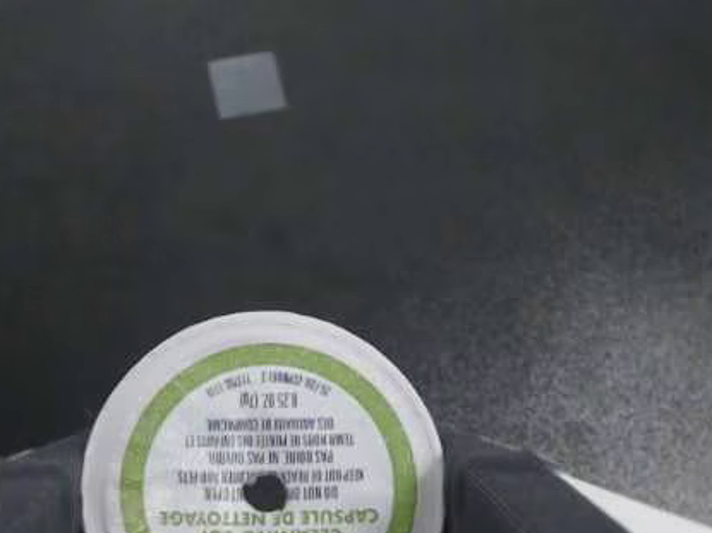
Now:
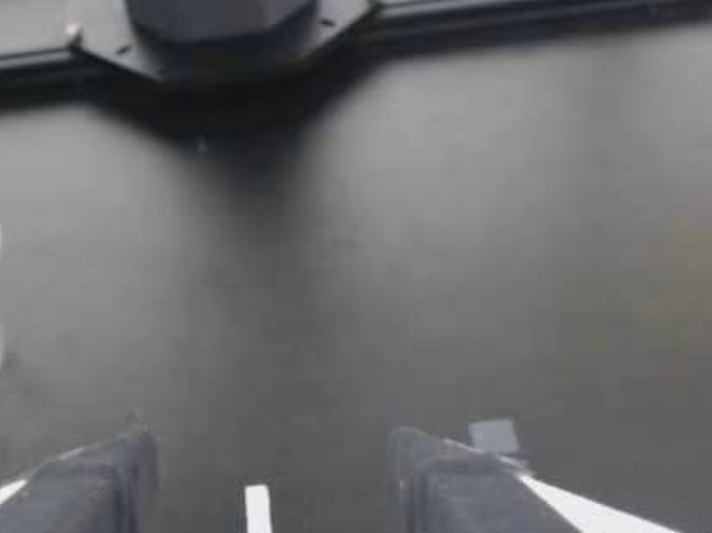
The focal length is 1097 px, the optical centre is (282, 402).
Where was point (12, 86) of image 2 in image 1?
out of view
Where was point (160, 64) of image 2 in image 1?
out of view
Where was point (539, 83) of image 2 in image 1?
out of view
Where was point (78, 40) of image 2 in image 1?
out of view
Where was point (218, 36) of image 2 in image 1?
out of view
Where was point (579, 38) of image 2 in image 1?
out of view
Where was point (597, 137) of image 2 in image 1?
out of view
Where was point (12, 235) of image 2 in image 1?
out of view
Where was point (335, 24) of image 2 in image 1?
out of view
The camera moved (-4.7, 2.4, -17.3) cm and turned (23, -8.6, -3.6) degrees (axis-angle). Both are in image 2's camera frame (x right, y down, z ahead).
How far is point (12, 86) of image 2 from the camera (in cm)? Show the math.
Match in image 1: out of view, so can't triangulate
Depth ≈ 67.7 cm
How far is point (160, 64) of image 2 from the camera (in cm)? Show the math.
Match in image 1: out of view, so can't triangulate
Depth ≈ 65.0 cm
